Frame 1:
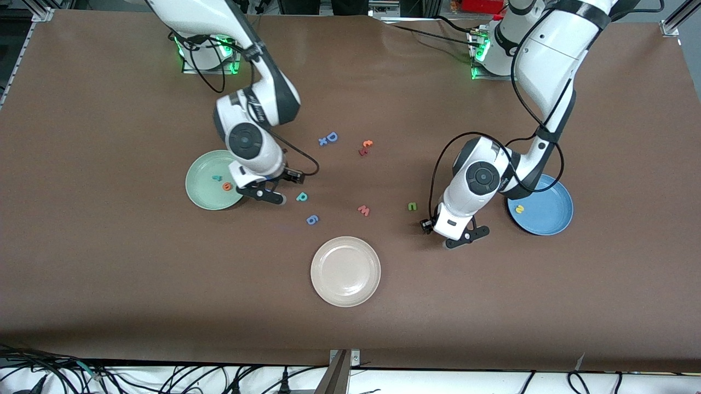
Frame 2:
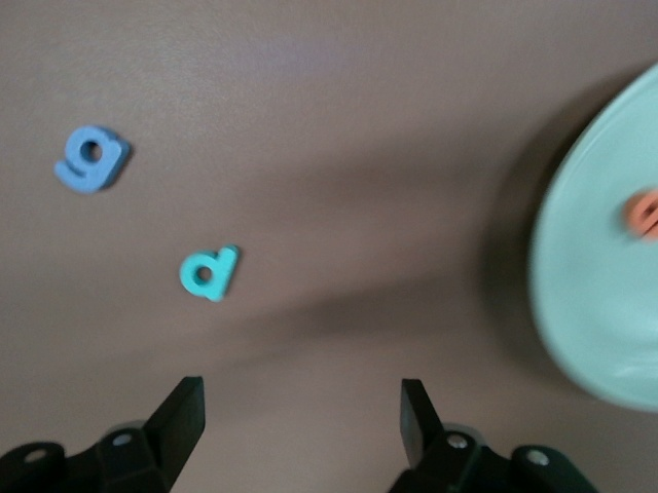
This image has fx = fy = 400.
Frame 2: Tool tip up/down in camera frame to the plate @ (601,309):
up
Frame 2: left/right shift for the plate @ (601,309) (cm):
right by 16.7
